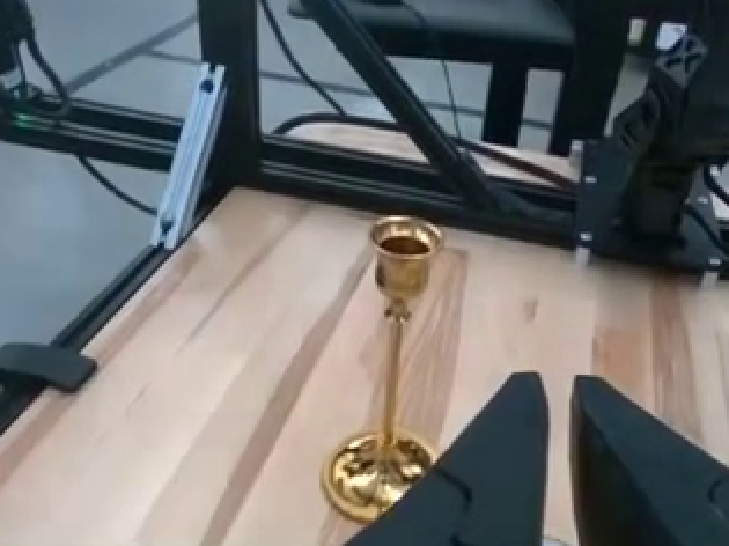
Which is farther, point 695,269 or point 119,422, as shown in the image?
point 695,269

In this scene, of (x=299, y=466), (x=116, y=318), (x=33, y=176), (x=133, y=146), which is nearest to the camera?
(x=299, y=466)

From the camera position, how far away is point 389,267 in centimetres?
32.4

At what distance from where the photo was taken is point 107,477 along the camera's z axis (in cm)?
41.5

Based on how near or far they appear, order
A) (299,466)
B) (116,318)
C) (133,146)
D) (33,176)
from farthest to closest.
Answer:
(33,176) > (133,146) > (116,318) > (299,466)

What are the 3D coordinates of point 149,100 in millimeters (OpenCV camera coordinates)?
(-722, -593, 2749)

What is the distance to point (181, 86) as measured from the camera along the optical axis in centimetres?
287.7

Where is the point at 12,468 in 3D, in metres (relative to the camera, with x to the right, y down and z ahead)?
(-0.177, 0.100, 0.419)

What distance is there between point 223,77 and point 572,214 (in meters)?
0.306

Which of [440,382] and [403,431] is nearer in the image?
[403,431]

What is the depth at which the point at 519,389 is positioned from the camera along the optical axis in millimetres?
94

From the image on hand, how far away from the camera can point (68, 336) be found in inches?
19.85

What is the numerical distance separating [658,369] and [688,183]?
0.170 meters

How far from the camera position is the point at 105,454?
42.8cm

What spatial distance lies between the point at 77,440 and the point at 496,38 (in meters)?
0.689

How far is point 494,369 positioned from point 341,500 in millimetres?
146

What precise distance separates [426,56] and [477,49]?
0.064 metres

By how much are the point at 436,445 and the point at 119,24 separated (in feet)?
10.889

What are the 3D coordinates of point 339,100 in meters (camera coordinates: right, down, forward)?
(-0.023, -0.175, 0.784)

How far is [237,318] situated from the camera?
0.528 m

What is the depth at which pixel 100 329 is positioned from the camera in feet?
1.684

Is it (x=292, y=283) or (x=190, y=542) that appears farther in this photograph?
(x=292, y=283)

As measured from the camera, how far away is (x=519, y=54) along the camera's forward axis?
929 mm
